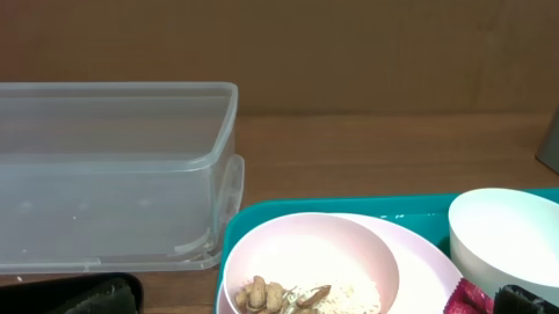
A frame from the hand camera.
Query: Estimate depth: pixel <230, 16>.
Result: Roughly 552 mm.
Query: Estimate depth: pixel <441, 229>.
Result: Roughly 357 mm.
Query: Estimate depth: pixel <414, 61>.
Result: Roughly 579 mm.
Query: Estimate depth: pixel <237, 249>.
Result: Roughly 281 mm.
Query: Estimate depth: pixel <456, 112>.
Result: Roughly 619 mm.
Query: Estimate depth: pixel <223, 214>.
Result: Roughly 361 mm.
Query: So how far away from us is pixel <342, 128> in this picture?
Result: Roughly 575 mm.
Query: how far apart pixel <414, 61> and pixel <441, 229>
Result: Roughly 318 mm.
